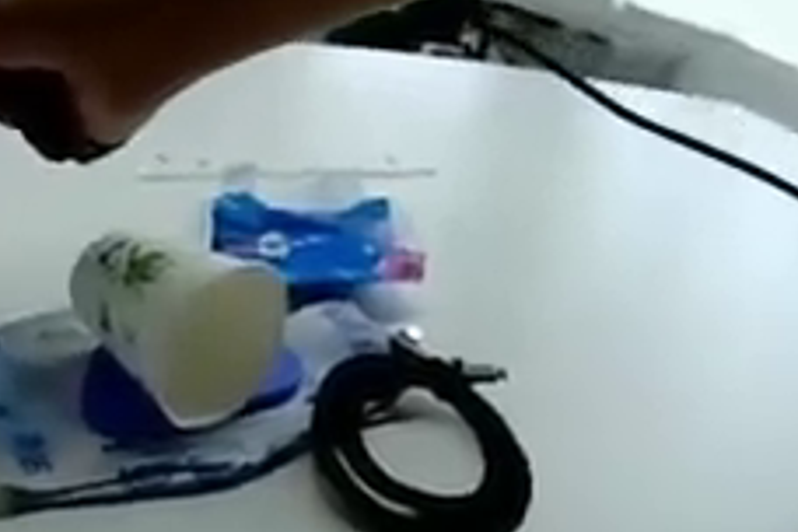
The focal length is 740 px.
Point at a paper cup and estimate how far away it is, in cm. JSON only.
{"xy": [187, 320], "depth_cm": 28.9}
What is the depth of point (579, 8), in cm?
297.0
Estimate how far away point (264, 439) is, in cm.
32.0
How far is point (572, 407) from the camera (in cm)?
39.0
